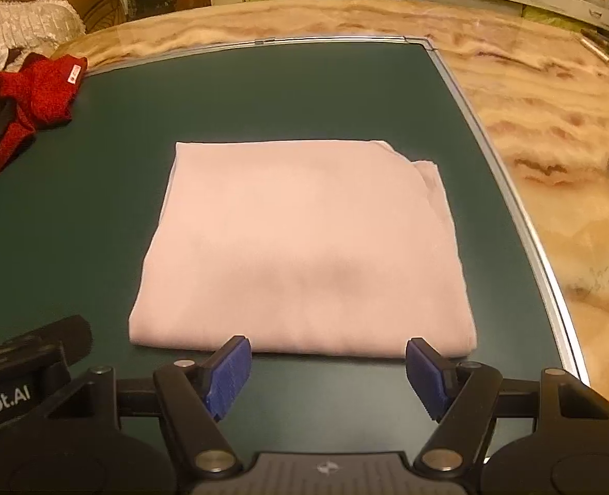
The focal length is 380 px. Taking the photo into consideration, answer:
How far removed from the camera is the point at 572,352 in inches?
9.63

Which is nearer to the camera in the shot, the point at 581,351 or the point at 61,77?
the point at 581,351

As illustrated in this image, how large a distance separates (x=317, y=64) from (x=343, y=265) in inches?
13.85

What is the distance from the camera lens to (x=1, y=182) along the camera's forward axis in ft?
1.372

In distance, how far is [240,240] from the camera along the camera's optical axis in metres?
0.281

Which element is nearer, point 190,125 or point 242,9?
point 190,125

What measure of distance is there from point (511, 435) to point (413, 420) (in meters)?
0.068

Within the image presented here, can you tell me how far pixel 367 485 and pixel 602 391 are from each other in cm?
31.0

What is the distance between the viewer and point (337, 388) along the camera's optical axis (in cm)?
25.0

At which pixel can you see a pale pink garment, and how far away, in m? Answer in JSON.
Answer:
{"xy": [306, 246], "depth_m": 0.273}

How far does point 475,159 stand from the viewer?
37.3cm

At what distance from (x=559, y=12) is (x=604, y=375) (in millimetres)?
2192

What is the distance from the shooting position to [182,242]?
28.8 centimetres

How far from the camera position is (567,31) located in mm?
680

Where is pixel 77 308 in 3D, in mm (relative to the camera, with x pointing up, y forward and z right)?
(-52, 299, -203)

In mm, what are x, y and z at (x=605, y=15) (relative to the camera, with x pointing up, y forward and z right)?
(1352, 1383, 1674)

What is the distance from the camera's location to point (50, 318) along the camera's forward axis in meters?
0.294

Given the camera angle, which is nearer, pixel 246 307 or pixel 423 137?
pixel 246 307

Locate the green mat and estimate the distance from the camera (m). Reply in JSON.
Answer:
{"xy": [275, 91], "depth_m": 0.460}

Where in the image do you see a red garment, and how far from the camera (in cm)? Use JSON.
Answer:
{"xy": [32, 96], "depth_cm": 46.6}
